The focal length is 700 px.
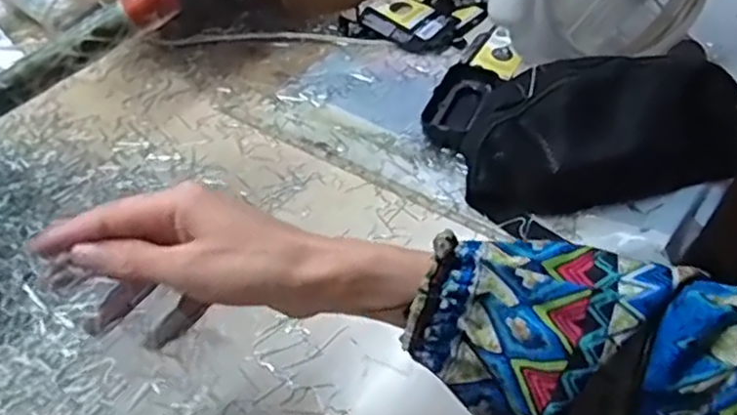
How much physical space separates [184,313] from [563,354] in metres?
0.213

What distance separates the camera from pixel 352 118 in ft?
2.264

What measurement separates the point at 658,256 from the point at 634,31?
0.313 m

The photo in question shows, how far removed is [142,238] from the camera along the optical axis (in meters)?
0.376

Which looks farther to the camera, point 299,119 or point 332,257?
point 299,119

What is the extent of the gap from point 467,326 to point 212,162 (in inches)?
14.42

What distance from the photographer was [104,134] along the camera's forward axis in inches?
27.21

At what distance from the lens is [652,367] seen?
33.1cm

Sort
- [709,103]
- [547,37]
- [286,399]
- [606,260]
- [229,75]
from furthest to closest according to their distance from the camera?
[229,75]
[547,37]
[709,103]
[286,399]
[606,260]

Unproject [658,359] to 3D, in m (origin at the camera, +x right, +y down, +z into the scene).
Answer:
(0.143, 0.075, 0.329)

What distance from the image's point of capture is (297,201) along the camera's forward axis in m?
0.619

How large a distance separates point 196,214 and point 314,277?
68mm

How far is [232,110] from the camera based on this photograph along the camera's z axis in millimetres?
709

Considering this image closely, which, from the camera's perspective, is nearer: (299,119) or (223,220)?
(223,220)

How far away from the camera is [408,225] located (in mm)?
584

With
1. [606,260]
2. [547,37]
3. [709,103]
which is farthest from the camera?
[547,37]

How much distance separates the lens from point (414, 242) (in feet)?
1.885

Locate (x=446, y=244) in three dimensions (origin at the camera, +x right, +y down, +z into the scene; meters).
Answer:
(0.040, 0.019, 0.356)

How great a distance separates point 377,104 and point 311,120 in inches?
2.62

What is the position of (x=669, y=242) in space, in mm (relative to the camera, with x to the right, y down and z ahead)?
(239, 28, 531)

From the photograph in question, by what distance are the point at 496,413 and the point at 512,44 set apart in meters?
0.407

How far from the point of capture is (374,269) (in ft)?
1.180

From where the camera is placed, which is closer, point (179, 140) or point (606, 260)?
point (606, 260)
